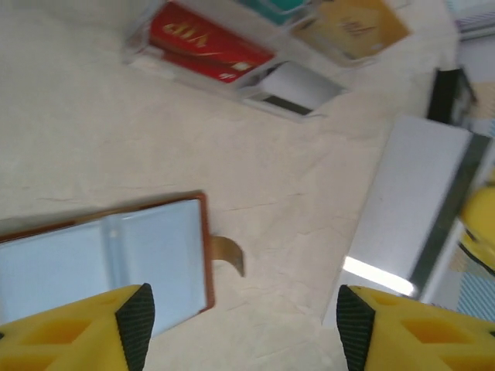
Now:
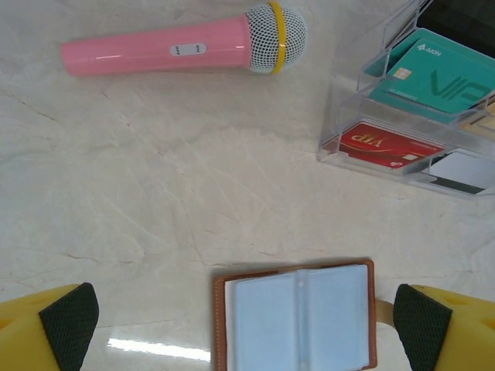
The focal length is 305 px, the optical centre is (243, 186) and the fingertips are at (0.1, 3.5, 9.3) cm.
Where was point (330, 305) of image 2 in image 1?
[156, 253]
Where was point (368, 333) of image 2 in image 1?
[204, 274]
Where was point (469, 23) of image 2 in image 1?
out of view
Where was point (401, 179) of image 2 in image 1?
[233, 96]
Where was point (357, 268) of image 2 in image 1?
[187, 204]
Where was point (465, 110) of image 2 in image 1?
[297, 5]
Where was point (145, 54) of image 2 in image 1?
out of view
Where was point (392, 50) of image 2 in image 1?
out of view
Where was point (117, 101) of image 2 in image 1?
out of view
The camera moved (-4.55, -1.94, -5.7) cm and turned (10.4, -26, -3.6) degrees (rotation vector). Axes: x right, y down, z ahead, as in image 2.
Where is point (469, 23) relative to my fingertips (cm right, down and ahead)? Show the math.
Same point in image 1: out of view, so can't triangulate
Depth ≈ 19.4 cm
Right of the camera ≈ 14.6 cm
Down from the camera ≈ -10.5 cm
Offset = (right, down, depth) - fingertips = (14.6, -10.5, 19.4) - (0.1, 3.5, 9.3) = (14.5, -14.0, 10.1) cm
Between the fingers? no
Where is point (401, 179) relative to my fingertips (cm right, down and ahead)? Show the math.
Same point in image 1: (233, 96)
Lens distortion: small
Without the rotation = (233, 96) rotated by (-10.4, 26, 3.6) degrees = (382, 153)
Shift in y = 153 - 179 = -26 px
Pixels from centre = 153 - 186 = -33 px
Depth = (focal length * move down - pixels from centre * move ahead) / shift = (305 * (-1.94) - (-33) * (-5.7)) / (-26) = (-591.7 - 188.1) / (-26) = -779.8 / (-26) = 30.0 cm
Right of the camera ≈ 15.7 cm
Down from the camera ≈ -0.7 cm
Offset = (right, down, depth) - fingertips = (15.7, -0.7, 30.0) - (0.1, 3.5, 9.3) = (15.6, -4.2, 20.7) cm
Between the fingers? no
